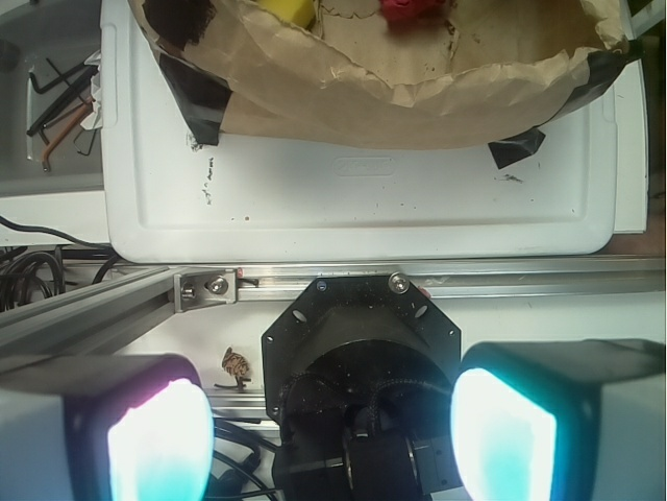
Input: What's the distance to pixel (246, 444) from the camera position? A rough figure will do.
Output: 31 cm.
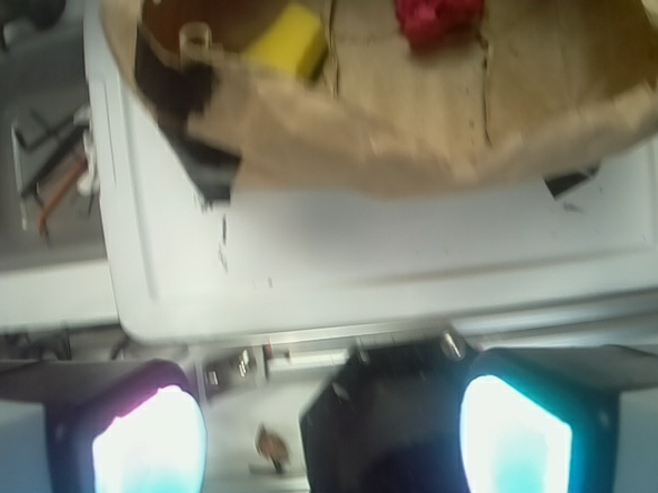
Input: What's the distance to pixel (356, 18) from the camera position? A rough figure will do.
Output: 27 cm.
